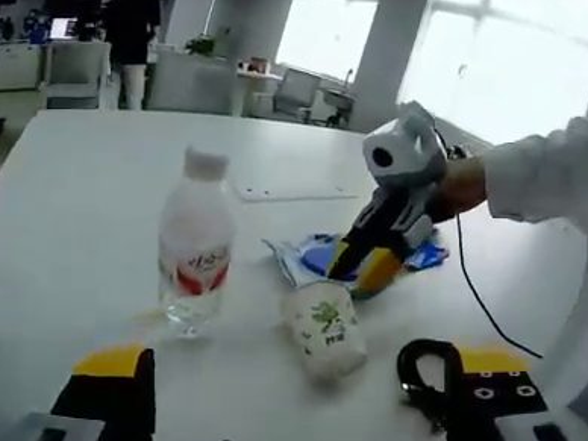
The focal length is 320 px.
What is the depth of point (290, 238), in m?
0.48
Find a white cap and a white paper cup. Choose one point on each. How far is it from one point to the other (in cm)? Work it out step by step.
White cap: pixel (203, 167), depth ~ 20.5 cm
White paper cup: pixel (317, 311), depth ~ 27.5 cm
Gap in the image plane ~ 14.3 cm
Depth gap = 27.5 - 20.5 = 7.0 cm
Total distance = sqrt(gap in the image plane**2 + depth gap**2) = sqrt(14.3**2 + 7.0**2) = 15.9 cm
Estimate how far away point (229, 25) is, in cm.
539.9
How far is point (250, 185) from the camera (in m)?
0.62
